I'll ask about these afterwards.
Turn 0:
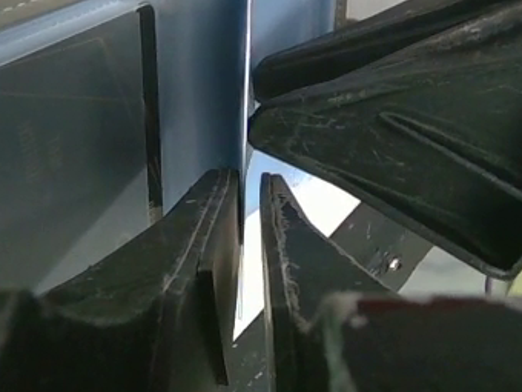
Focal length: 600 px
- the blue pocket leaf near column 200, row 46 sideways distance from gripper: Left: 13 mm.
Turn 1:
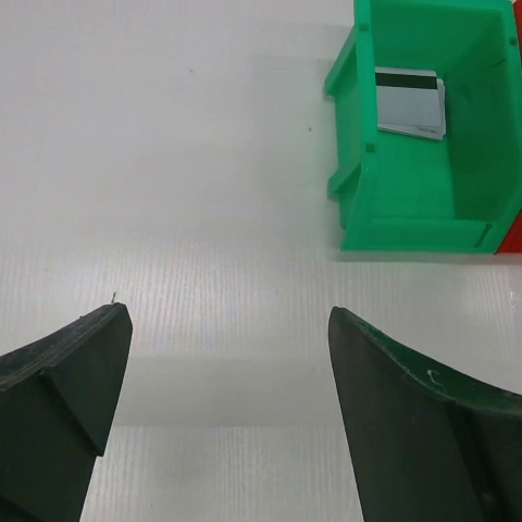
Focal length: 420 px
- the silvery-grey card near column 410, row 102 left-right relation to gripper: Right.
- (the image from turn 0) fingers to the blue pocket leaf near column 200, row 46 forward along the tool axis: 34 mm.
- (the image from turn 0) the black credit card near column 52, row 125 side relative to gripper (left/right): Left.
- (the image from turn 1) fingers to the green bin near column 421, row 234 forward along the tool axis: 126 mm.
